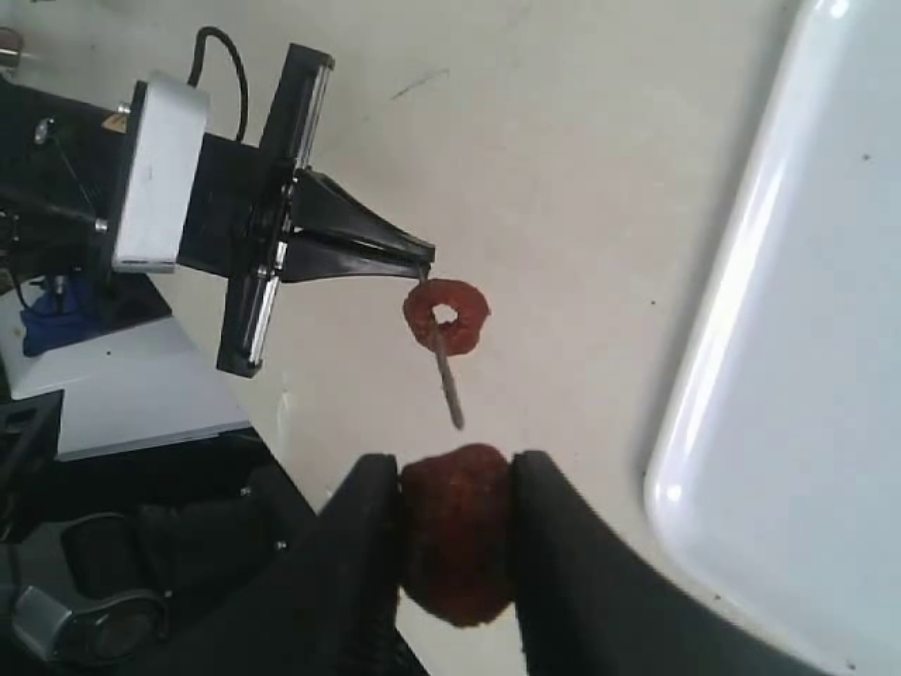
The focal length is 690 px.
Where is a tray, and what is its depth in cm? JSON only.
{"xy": [789, 424], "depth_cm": 28.1}
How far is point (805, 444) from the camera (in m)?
0.276
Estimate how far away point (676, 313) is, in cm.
31.9
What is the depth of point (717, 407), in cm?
30.3
